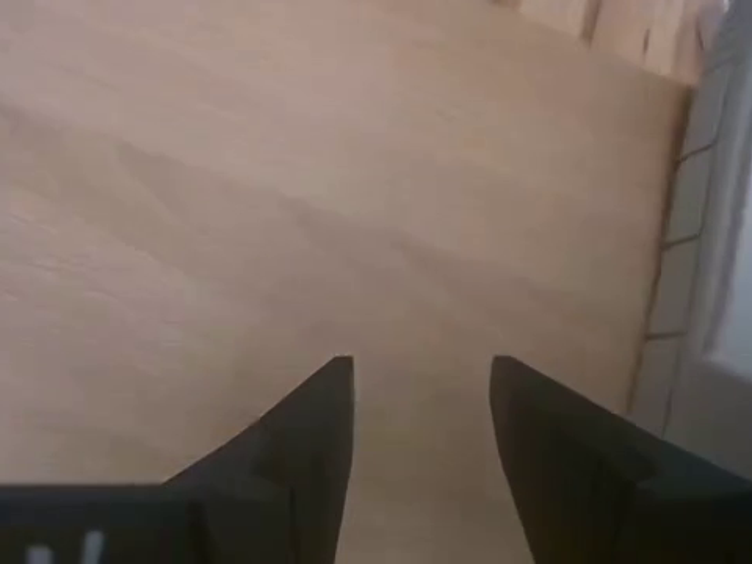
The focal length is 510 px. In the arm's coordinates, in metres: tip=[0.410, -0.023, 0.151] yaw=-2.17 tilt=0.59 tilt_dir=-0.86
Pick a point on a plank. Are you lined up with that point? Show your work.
Plank: pixel (198, 204)
Spot straight below the gripper: (414, 373)
Gap right in the image ≈ -0.053 m
Gap up in the image ≈ 0.038 m
Image right, in the arm's axes = (cos(yaw), sin(yaw)) = (cos(-2.17), sin(-2.17)) = (-0.564, -0.826)
Image up, in the arm's axes = (-sin(yaw), cos(yaw)) = (0.826, -0.564)
Move = gap right · image right + gap up · image up = -0.053 · (-0.564, -0.826) + 0.038 · (0.826, -0.564) = (0.061, 0.022) m
Target = tip + move = (0.410, -0.023) + (0.061, 0.022) = (0.471, -0.001) m
Length of the move = √(0.061² + 0.022²) = 0.065 m
Lined up (within 0.02 m)? 0.065 ≥ 0.02, so no
